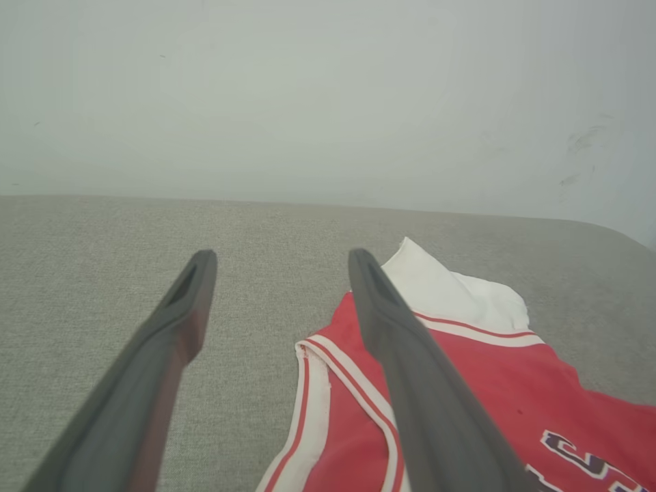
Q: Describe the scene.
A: A red garment with white striped trim and partly visible dark and white lettering lies crumpled on a grey, fabric-like surface. A plain pale wall is behind it. Two grey gripper fingers reach in from the bottom of the view.
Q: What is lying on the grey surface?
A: A red and white garment is lying on the grey surface.
Q: Estimate how far the point at (19, 283) lies from the garment at (508, 396) in the physical scene.
A: Approx. 39.4 centimetres.
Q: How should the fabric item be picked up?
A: Pinch a raised fold or edge of the fabric between the fingers and lift it gently so it doesn't slip.
